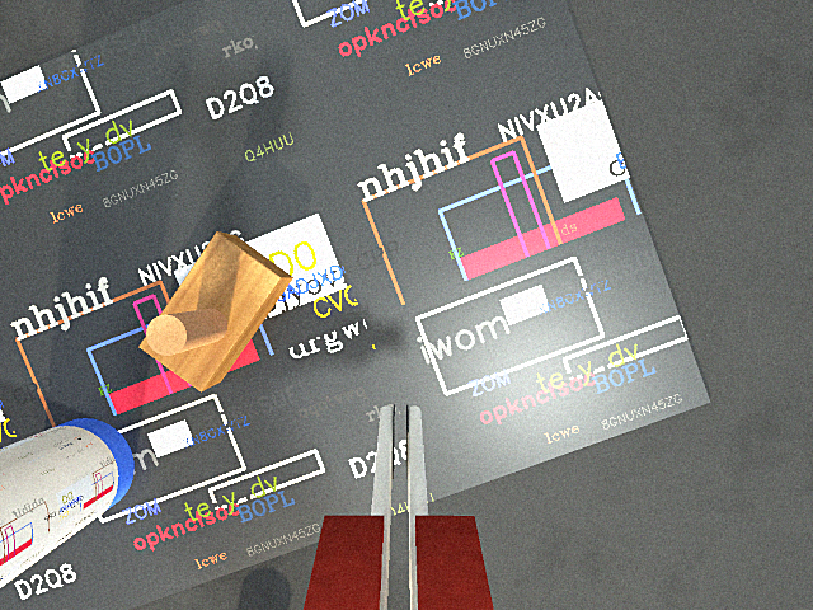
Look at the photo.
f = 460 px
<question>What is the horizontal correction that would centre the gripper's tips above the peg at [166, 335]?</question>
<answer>11.4 cm</answer>
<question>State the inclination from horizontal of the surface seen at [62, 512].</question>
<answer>90 deg</answer>
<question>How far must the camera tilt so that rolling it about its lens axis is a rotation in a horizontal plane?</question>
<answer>4 deg</answer>
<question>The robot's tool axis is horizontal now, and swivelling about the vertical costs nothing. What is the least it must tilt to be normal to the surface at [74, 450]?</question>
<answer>0 deg</answer>
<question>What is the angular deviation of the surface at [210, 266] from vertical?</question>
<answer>90 deg</answer>
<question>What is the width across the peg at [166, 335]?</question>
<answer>1.9 cm</answer>
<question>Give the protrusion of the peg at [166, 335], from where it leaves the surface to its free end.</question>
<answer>4.4 cm</answer>
